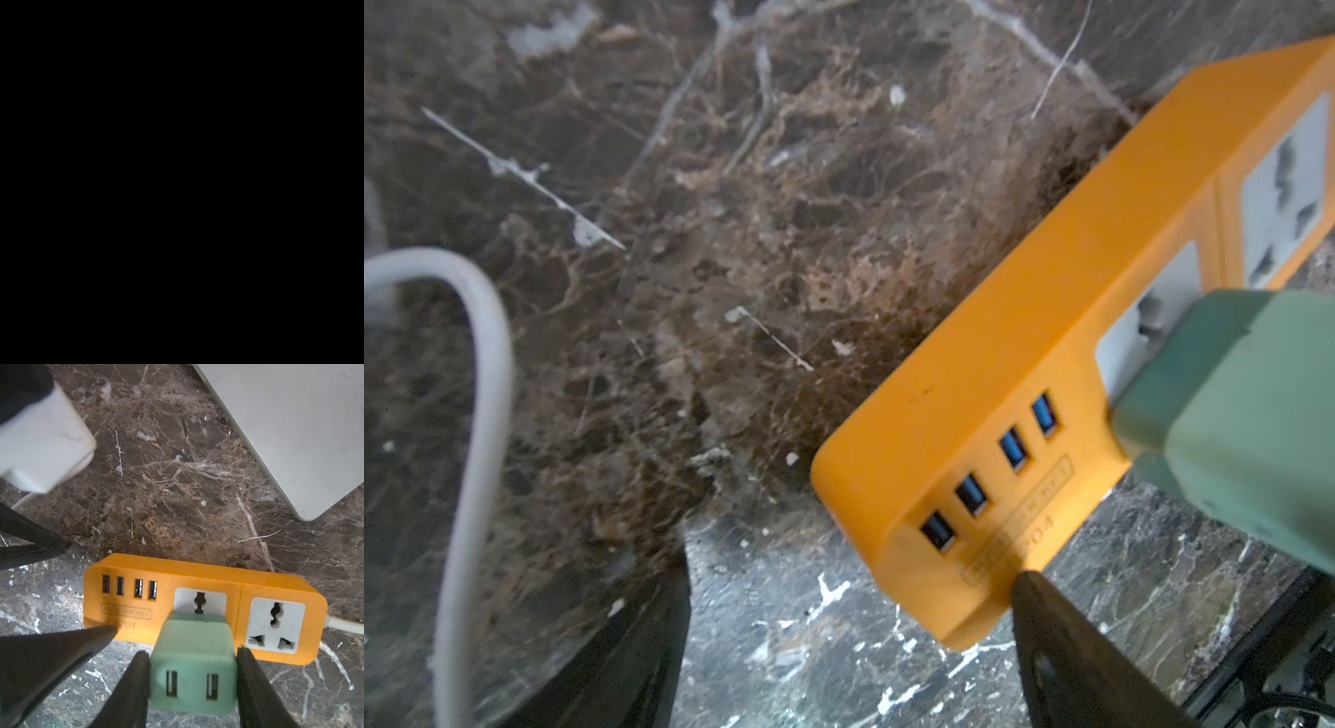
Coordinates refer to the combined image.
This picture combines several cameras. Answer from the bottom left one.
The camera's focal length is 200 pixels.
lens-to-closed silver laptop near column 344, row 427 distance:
14.0 cm
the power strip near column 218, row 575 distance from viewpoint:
13.6 cm
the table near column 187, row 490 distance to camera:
16.5 cm
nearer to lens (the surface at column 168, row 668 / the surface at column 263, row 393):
The surface at column 168, row 668
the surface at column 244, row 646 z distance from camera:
13.3 cm
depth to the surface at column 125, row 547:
17.2 cm
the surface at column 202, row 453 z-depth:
16.3 cm
